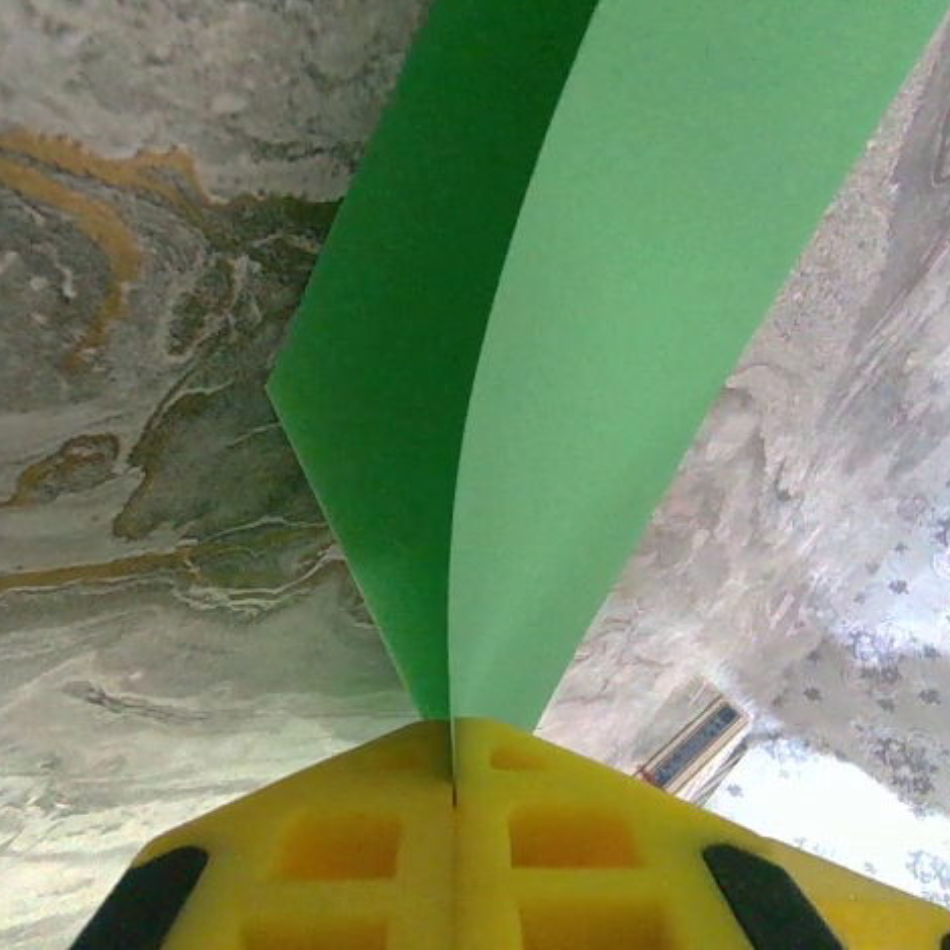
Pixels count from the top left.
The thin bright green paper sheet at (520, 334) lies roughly 0.050 meters from the fingertips.
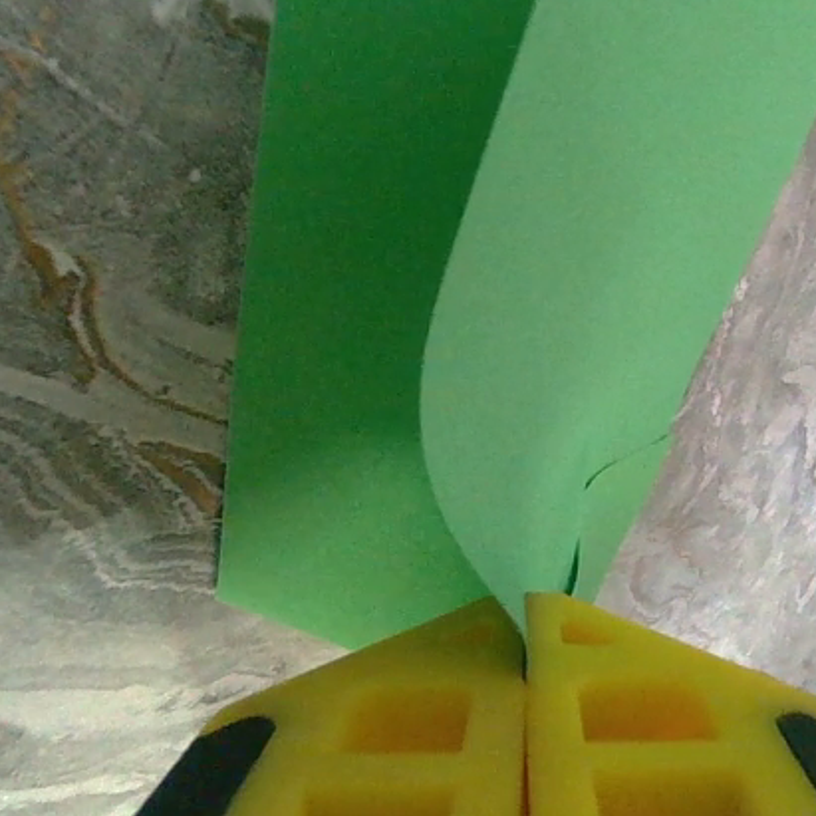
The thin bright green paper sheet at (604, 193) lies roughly 0.055 meters from the fingertips.
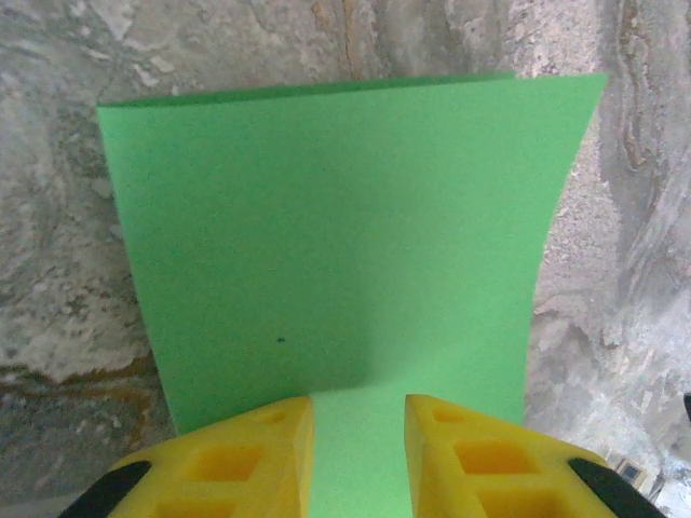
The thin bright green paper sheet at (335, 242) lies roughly 0.039 meters from the fingertips.
